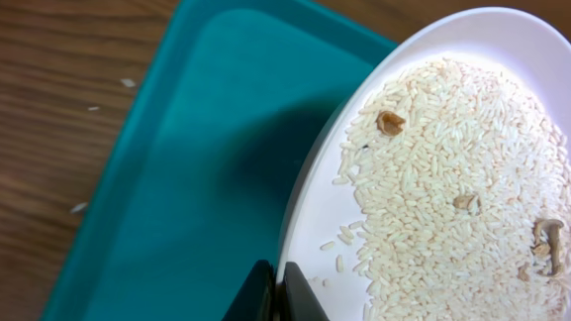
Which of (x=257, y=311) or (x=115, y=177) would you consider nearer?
(x=257, y=311)

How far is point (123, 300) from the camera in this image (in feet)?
0.57

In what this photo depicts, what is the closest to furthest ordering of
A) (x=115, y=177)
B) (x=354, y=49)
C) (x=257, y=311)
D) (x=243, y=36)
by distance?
(x=257, y=311)
(x=115, y=177)
(x=243, y=36)
(x=354, y=49)

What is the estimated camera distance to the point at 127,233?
0.18 m

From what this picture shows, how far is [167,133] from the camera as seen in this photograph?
0.19 metres

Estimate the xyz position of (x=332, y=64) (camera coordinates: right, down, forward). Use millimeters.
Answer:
(33, -67, 227)

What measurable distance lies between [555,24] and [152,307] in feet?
1.31

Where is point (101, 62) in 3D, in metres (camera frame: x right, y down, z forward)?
(-0.109, -0.058, 0.185)

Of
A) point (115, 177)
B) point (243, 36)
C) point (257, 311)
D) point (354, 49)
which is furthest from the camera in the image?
point (354, 49)

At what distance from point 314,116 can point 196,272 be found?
124 mm

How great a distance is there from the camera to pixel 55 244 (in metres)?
0.17

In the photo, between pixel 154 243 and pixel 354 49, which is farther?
pixel 354 49

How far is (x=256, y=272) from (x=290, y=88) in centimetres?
15.5

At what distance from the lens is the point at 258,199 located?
201 mm

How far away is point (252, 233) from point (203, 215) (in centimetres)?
3.2

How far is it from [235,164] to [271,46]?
8.4 centimetres

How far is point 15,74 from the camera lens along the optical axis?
0.564ft

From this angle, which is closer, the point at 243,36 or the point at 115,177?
the point at 115,177

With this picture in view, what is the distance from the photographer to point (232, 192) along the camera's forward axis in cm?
19.7

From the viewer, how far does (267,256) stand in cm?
19.9

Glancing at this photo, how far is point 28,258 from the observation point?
0.16 m

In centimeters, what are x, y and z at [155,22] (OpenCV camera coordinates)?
(-8.1, -8.6, 19.7)
